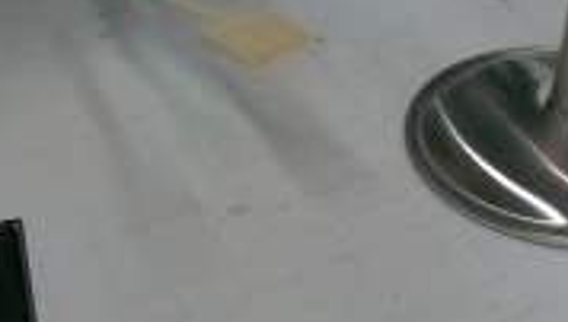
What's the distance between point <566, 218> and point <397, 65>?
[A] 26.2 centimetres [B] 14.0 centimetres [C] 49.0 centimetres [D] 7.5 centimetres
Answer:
[B]
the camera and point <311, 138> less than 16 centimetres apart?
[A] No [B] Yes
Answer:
[A]
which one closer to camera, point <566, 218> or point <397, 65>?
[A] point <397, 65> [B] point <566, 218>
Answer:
[B]
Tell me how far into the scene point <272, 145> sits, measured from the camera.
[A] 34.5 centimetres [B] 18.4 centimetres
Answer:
[A]
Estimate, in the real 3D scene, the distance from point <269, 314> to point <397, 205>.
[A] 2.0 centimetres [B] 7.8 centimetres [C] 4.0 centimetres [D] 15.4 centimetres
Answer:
[B]
